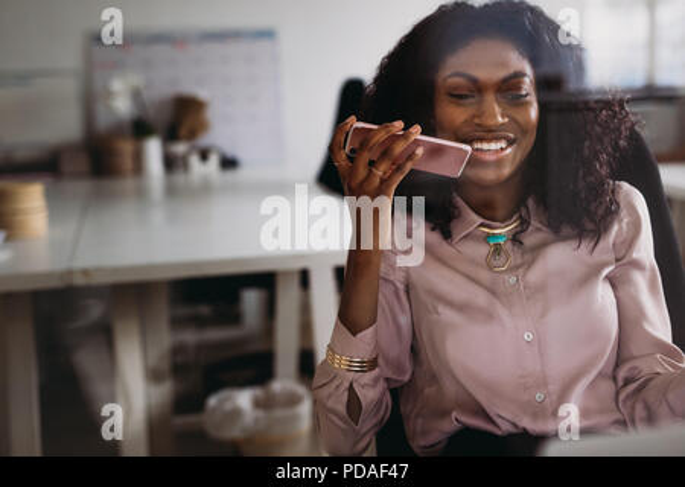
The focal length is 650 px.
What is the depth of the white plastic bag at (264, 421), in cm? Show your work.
Edges: (202, 416), (312, 416)
Physical size ≈ 26.3 cm
Apparent size = 312 − 202 = 110 px
Distance from the camera = focal length × physical size ÷ apparent size = 650 × 26.3 ÷ 110 = 155.4 cm
